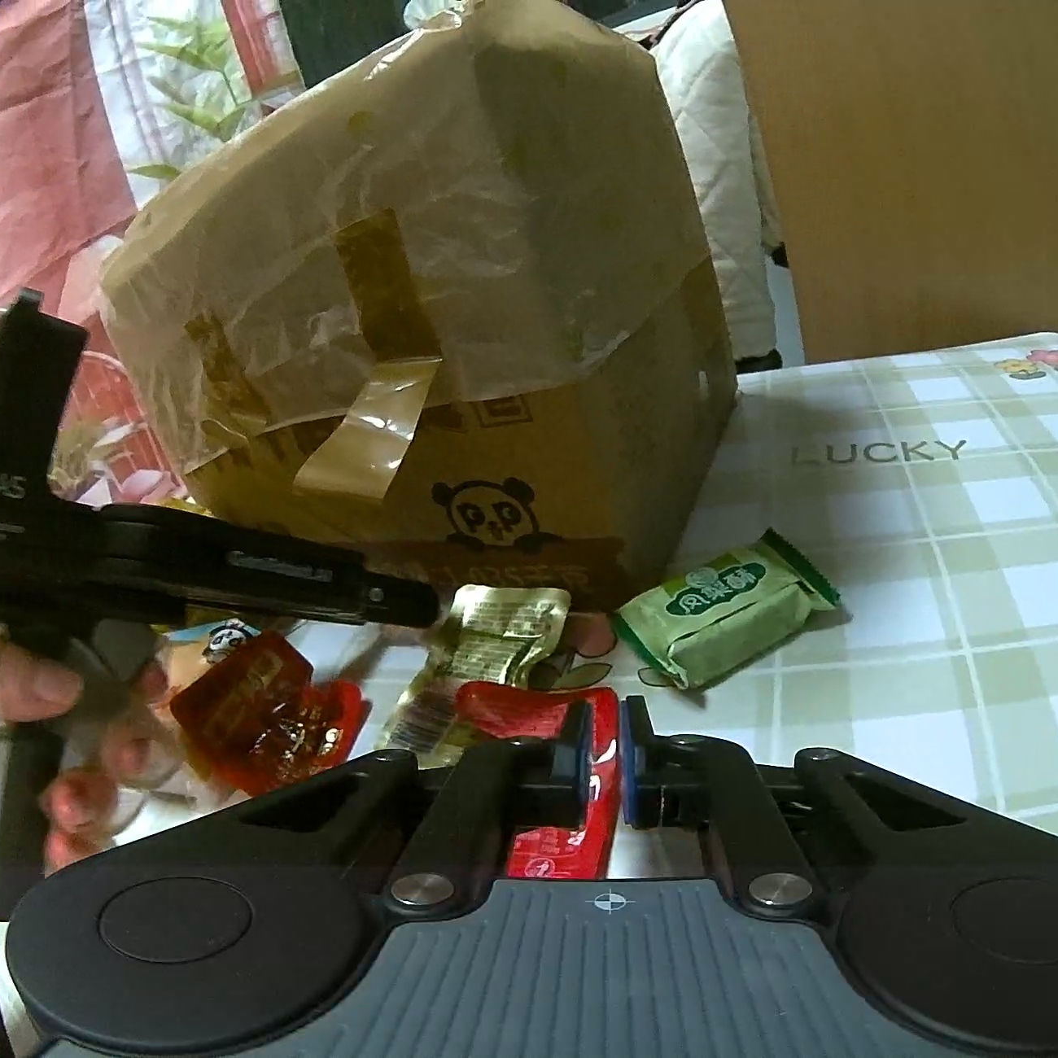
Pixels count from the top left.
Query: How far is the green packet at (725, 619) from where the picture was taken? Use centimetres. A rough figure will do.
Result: 20
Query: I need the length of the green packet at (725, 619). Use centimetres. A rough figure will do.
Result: 7
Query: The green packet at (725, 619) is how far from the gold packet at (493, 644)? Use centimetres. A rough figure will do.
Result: 9
